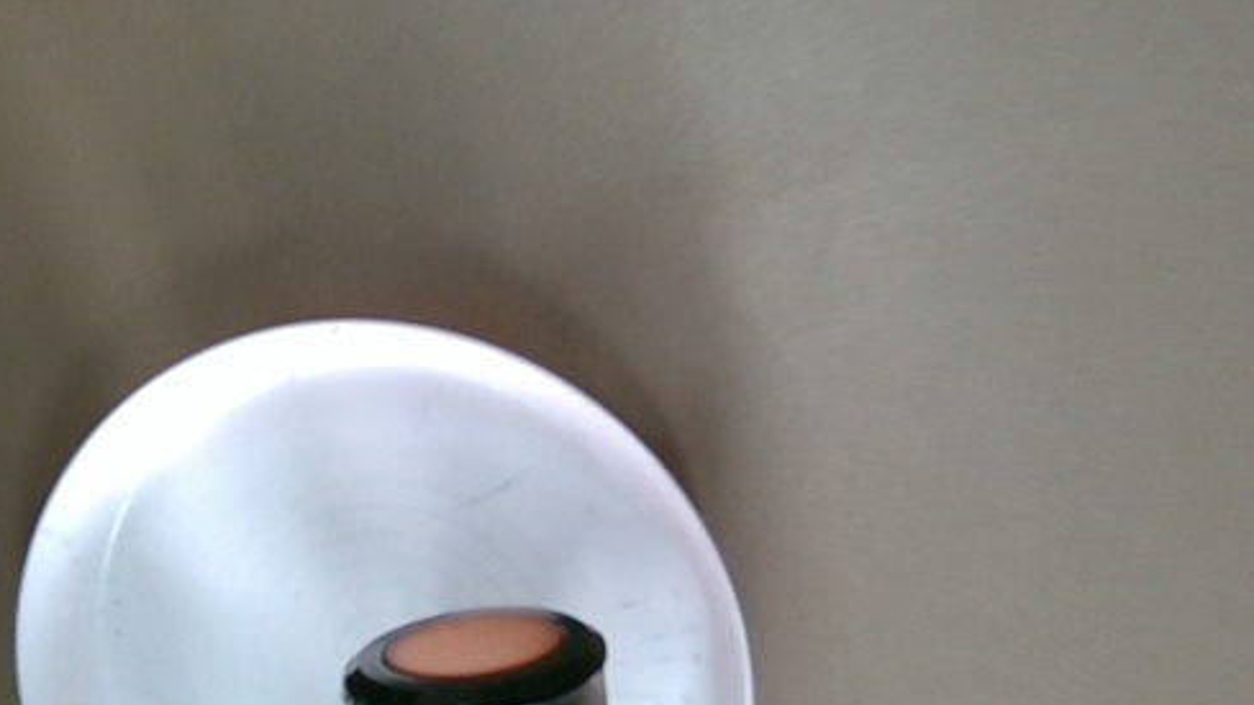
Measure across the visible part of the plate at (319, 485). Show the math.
Actual span ≈ 17.8 cm
Edges: (15, 625), (720, 557)
Apparent span = √((720 - 15)² + (625 - 557)²) = 708 px
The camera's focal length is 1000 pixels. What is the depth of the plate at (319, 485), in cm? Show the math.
Depth = focal length · actual span / apparent span = 1000 · 17.8 / 708 = 25.1 cm
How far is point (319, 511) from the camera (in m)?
0.253
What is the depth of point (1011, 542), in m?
0.242
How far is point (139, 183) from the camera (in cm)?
24.4
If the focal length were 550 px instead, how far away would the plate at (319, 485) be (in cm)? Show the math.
Depth = focal length · actual span / apparent span = 550 · 17.8 / 708 = 13.8 cm
